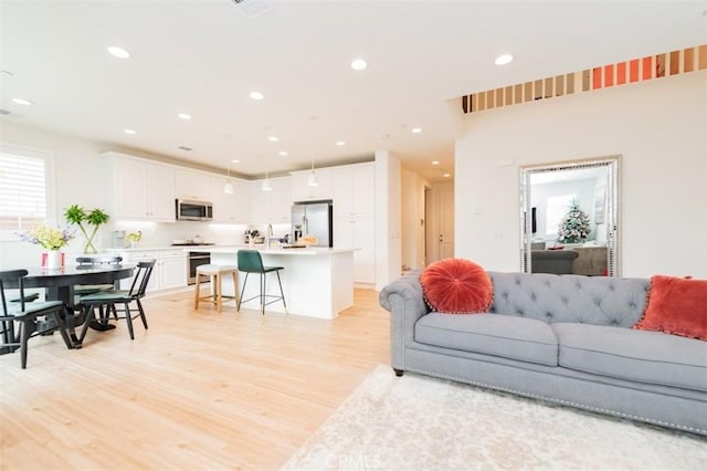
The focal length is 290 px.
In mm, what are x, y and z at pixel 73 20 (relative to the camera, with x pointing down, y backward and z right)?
(-1568, -2121, -2044)

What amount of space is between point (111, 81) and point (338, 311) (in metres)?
3.64

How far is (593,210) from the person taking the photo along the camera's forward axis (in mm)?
3924

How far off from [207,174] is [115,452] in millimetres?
5863

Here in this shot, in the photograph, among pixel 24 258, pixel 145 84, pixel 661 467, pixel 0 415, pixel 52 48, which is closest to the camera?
pixel 661 467

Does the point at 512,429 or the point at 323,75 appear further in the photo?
the point at 323,75

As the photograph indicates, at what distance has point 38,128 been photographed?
14.0 feet

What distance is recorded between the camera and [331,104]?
354 centimetres

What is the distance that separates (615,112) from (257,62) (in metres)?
4.44

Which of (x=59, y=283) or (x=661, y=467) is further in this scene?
(x=59, y=283)

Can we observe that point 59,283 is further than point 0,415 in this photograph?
Yes

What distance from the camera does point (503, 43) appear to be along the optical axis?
95.3 inches

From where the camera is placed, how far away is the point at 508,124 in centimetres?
442

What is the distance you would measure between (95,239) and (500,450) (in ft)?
20.6

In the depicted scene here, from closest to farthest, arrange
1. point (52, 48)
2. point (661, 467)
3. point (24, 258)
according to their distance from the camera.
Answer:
point (661, 467) → point (52, 48) → point (24, 258)

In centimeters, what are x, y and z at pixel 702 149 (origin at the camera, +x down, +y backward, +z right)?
(-101, -343, 411)

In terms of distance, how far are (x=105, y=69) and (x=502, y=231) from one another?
16.9ft

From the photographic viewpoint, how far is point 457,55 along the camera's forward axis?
8.46ft

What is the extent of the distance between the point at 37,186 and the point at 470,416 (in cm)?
617

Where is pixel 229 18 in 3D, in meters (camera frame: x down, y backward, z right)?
(-1.57, -2.10, -0.90)

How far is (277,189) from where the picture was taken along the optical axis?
7.27 m

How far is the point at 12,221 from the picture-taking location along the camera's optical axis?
404 cm

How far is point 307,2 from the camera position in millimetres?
1950
